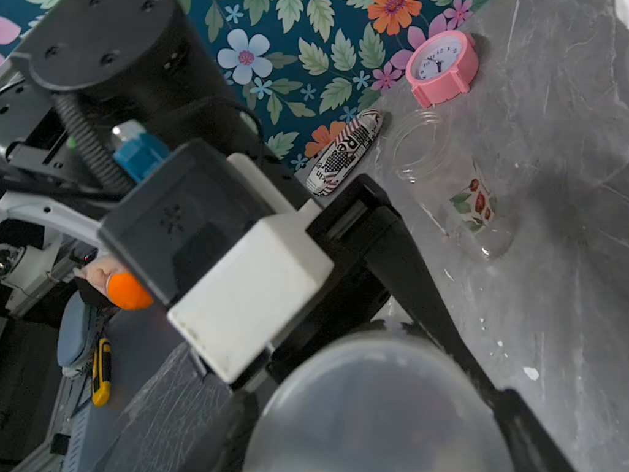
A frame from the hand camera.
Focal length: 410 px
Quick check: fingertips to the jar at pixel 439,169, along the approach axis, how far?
26.0 cm

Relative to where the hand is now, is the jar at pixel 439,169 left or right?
right

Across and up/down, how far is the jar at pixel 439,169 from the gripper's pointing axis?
right: 6.4 cm, then down: 6.4 cm

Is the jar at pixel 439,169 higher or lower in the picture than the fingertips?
higher

